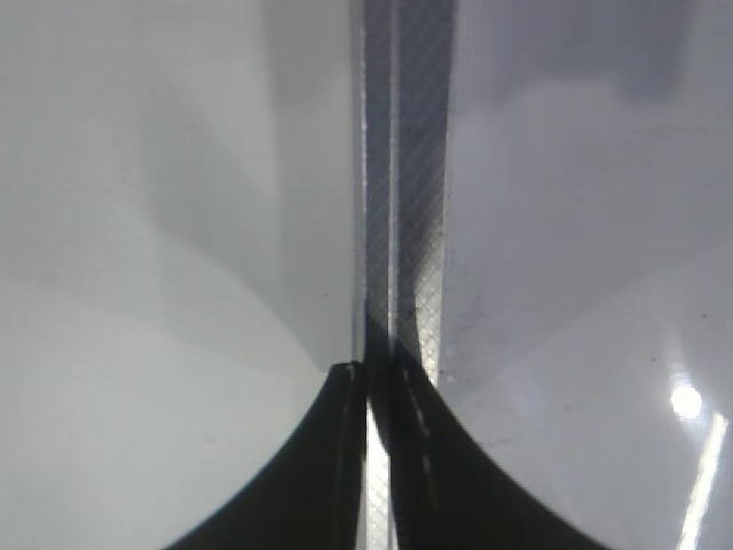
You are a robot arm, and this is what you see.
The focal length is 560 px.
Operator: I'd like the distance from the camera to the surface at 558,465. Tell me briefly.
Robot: It's about 136mm away.
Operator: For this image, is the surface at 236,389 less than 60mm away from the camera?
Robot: nope
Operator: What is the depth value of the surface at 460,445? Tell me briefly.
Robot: Maybe 85mm.
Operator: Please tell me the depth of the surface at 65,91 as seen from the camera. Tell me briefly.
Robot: Approximately 97mm.
